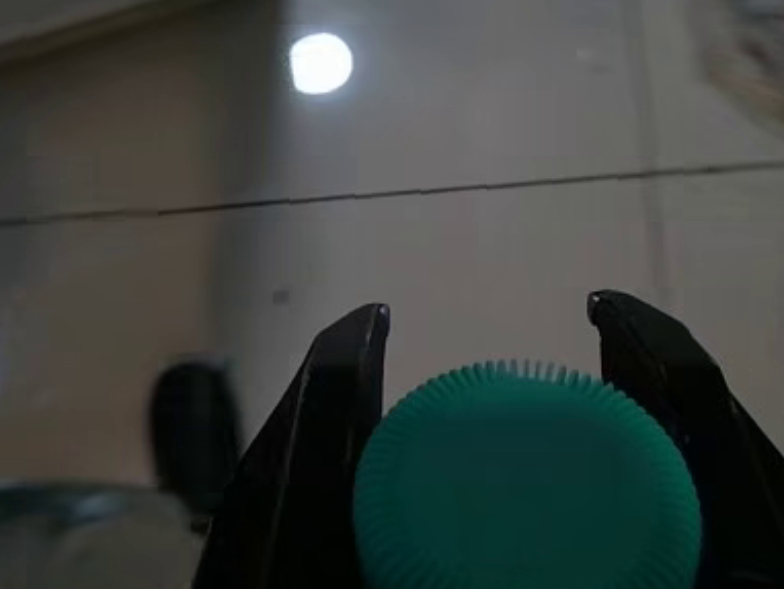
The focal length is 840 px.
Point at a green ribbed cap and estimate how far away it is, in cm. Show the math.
Position in the image: (528, 505)
Endpoints: (356, 522), (698, 522)
Size in the image = 698 − 356 = 342 px
Actual size ≈ 2.8 cm
Depth = focal length × actual size / size in the image = 840 × 2.8 / 342 = 6.9 cm
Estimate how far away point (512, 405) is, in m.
0.08
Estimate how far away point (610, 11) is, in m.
0.74
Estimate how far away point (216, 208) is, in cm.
68.3
